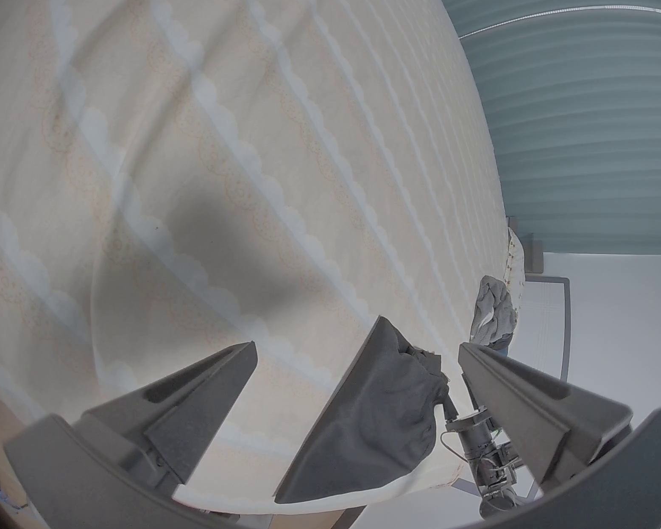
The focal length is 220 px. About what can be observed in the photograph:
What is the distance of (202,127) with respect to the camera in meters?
0.113

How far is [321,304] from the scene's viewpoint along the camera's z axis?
191mm

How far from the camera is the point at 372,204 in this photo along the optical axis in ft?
0.740

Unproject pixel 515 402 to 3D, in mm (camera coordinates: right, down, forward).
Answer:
(56, 45, 48)

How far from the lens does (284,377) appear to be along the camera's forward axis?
169 millimetres

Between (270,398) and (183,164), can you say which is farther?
(270,398)

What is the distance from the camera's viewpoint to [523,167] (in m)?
1.027

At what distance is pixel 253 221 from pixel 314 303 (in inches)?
3.28

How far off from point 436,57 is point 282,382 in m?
0.678

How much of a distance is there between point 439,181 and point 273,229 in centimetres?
32.1

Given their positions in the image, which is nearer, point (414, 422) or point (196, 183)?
point (196, 183)

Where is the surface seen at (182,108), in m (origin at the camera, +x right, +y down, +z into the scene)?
(-0.094, -0.092, 0.101)

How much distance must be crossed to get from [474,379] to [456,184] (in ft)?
1.453

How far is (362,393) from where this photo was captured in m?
0.214

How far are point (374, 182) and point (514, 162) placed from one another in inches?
59.99

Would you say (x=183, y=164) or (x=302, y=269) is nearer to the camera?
(x=183, y=164)

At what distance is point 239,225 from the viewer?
0.457 feet

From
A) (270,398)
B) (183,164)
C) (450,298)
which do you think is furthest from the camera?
(450,298)

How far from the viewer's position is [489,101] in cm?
87.9

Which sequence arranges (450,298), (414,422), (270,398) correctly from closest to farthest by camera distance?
(270,398) < (414,422) < (450,298)

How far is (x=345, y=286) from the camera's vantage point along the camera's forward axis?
0.209 metres

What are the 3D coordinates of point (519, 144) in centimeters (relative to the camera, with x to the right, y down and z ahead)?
(116.7, -73.3, 94.1)

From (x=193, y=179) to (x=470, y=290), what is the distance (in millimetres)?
609
